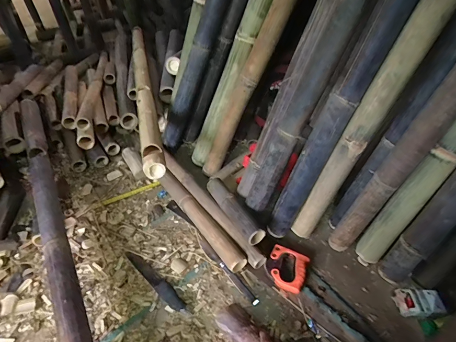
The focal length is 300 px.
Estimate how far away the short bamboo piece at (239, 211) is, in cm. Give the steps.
Edges: (209, 180), (260, 241)
True size ≈ 24.3 cm
Apparent size = √((260 − 209)² + (241 − 180)²) = 80 px
Distance = focal length × true size ÷ apparent size = 300 × 24.3 ÷ 80 = 91.1 cm
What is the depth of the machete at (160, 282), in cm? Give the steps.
Edges: (131, 252), (183, 313)
True size ≈ 22.4 cm
Apparent size = √((183 − 131)² + (313 − 252)²) = 80 px
Distance = focal length × true size ÷ apparent size = 300 × 22.4 ÷ 80 = 84.0 cm
